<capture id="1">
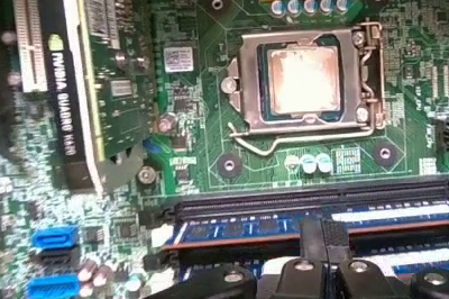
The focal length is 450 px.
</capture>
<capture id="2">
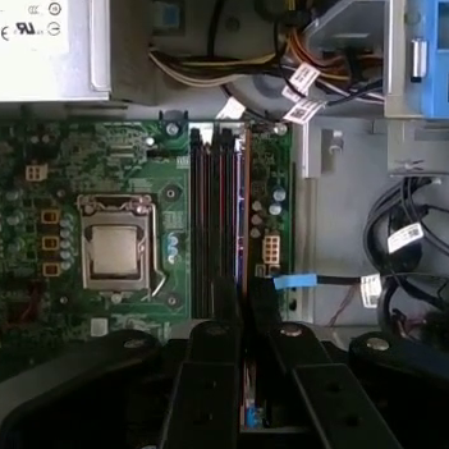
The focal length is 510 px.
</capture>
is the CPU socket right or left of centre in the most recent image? left
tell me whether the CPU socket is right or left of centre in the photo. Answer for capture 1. right
